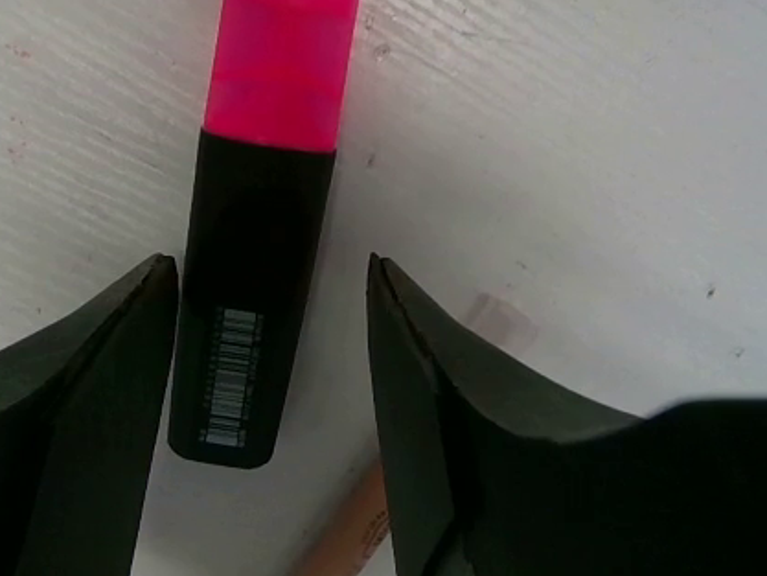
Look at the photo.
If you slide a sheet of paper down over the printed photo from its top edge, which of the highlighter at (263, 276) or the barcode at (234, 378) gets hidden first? the highlighter
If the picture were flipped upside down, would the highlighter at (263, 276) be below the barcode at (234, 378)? yes
